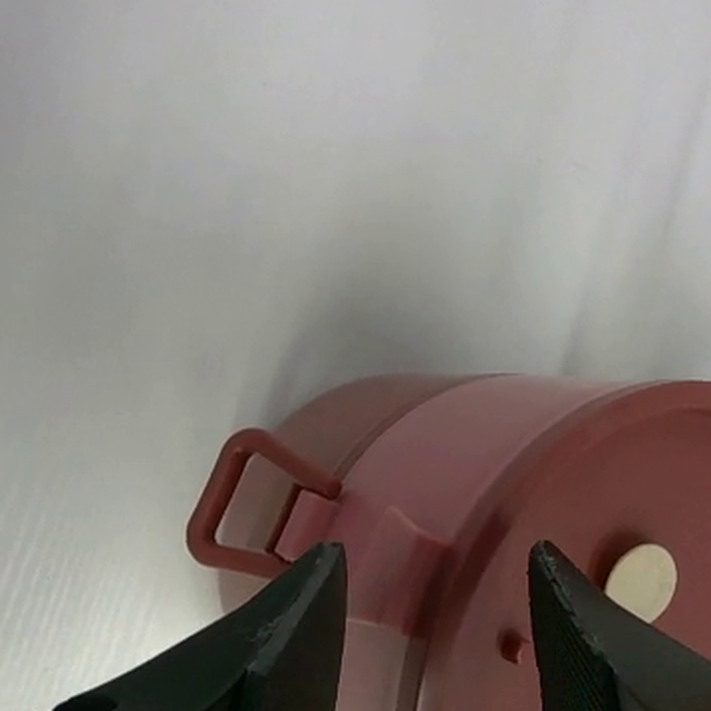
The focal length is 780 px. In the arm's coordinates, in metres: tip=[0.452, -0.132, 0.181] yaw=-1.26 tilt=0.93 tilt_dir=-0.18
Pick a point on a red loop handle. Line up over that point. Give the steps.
Red loop handle: pixel (251, 441)
Going straight down, the gripper lands at: (432, 561)
Error right in the image ≈ -0.010 m
Error up in the image ≈ 0.020 m
Image right, in the arm's axes = (cos(yaw), sin(yaw)) = (cos(-1.26), sin(-1.26)) = (0.306, -0.952)
Image up, in the arm's axes = (-sin(yaw), cos(yaw)) = (0.952, 0.306)
Move = error right * image right + error up * image up = -0.010 * (0.306, -0.952) + 0.020 * (0.952, 0.306) = (0.016, 0.016) m
Target = tip + move = (0.452, -0.132) + (0.016, 0.016) = (0.468, -0.116) m
Distance to move = sqrt(0.016^2 + 0.016^2) = 0.023 m
Already lined up (within 0.02 m)? 0.023 >= 0.02, so no
